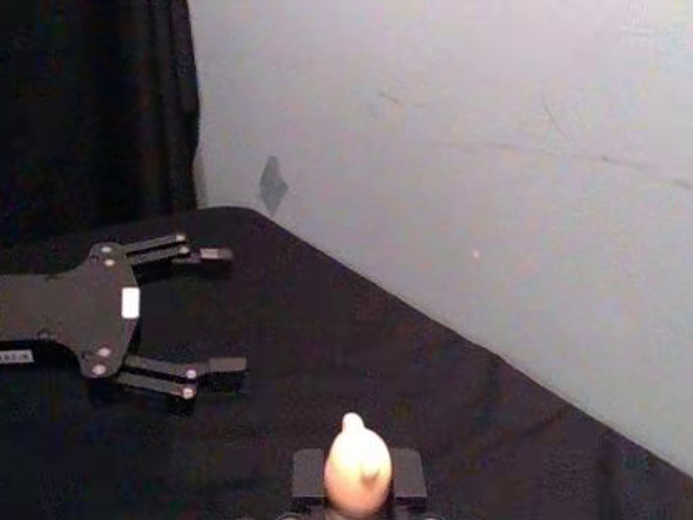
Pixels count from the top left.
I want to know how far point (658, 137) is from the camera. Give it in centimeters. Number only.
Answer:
38.6
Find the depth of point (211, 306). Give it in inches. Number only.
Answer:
24.0
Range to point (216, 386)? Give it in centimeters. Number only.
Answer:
31.6
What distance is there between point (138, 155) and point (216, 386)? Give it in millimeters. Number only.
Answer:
678
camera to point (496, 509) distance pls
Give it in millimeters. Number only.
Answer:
382
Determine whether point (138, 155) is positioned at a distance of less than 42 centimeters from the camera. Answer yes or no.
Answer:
No
